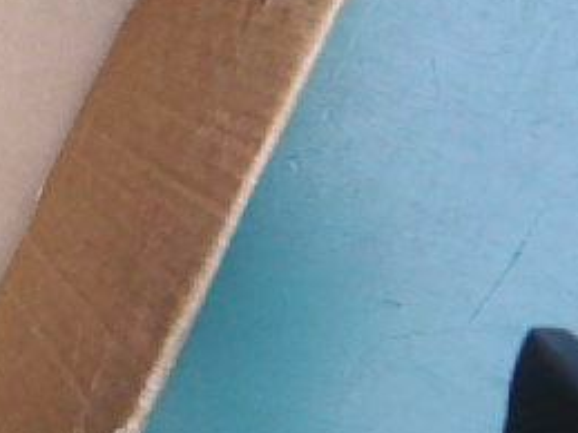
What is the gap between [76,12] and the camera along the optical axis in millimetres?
308

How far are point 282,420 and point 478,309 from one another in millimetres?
64

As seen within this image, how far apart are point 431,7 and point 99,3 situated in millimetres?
96

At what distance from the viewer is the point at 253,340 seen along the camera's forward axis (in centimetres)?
31.8

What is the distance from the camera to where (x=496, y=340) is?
0.323 meters

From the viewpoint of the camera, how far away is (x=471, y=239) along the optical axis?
32.1cm

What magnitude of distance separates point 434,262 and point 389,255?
0.042 ft

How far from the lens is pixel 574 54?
32.1 centimetres

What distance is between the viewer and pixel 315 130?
31.7cm

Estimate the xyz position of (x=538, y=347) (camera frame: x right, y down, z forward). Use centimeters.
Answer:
(2.5, 1.3, 11.7)

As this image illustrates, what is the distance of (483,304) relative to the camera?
1.056ft

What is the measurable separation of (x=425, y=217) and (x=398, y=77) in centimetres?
4.1

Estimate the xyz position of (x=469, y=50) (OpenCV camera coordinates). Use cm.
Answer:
(5.2, -4.8, 31.9)

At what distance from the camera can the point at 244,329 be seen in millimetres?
317

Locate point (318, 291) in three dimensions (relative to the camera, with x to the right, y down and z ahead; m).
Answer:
(0.008, 0.021, 0.319)

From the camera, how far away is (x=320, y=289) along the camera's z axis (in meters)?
0.319

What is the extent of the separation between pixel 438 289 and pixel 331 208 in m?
0.038
